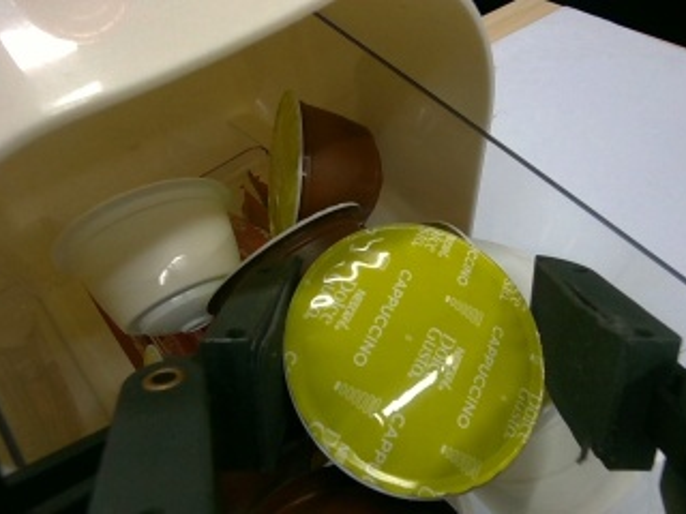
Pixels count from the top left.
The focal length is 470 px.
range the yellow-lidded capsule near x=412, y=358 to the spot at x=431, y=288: 1.4 centimetres
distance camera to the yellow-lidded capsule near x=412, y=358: 8.4 centimetres
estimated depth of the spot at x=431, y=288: 8.9 centimetres
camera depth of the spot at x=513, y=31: 49.1 centimetres
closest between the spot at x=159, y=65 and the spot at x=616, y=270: The spot at x=159, y=65
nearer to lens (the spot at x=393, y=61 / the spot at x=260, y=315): The spot at x=260, y=315
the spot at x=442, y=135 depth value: 13.7 centimetres
